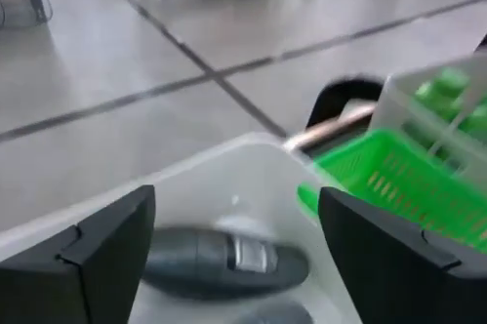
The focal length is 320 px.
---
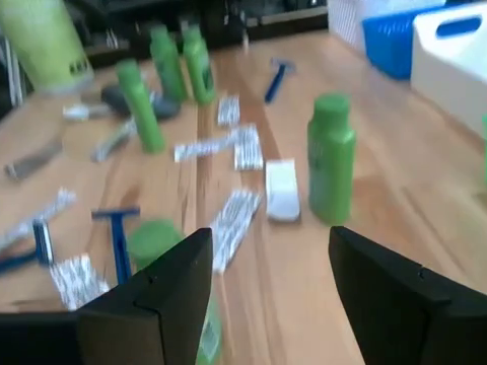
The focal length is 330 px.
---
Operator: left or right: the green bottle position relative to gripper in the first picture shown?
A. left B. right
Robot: B. right
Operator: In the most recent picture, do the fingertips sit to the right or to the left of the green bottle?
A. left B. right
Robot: A. left
